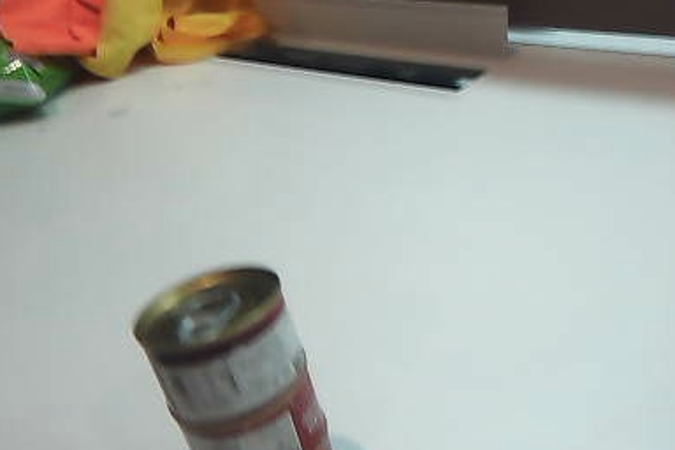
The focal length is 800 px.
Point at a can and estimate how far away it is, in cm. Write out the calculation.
Pixel: (220, 343)
Edges: (156, 375), (286, 313)
Span in the image = √((286 - 156)² + (375 - 313)²) = 144 px
True span ≈ 4.9 cm
Distance = focal length × true span / span in the image = 800 × 4.9 / 144 = 27.2 cm
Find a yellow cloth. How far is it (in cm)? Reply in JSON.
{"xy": [173, 2], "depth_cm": 96.1}
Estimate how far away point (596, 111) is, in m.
0.673
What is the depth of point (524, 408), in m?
0.378
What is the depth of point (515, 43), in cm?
85.4
